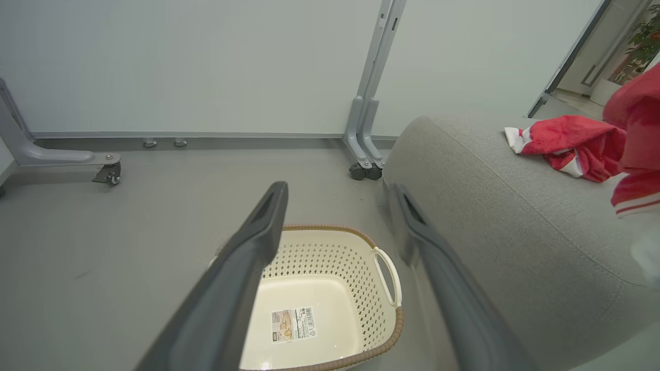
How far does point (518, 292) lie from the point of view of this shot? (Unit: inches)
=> 15
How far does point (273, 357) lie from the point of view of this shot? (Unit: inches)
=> 17
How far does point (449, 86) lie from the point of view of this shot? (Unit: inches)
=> 40
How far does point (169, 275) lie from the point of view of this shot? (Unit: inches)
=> 20
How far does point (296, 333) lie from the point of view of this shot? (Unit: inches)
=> 19
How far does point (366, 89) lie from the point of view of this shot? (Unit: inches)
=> 35
